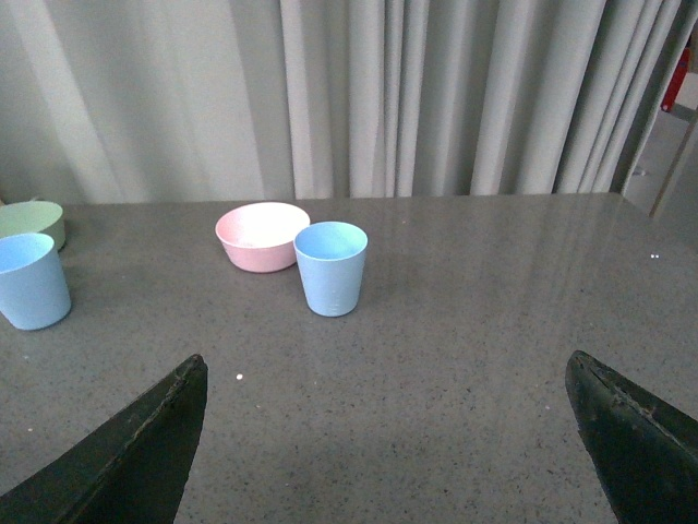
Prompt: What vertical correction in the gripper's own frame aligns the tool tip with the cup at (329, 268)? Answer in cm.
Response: down: 14.4 cm

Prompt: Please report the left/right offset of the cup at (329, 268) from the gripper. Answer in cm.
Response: left: 2.8 cm

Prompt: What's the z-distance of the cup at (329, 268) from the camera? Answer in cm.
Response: 42.5 cm

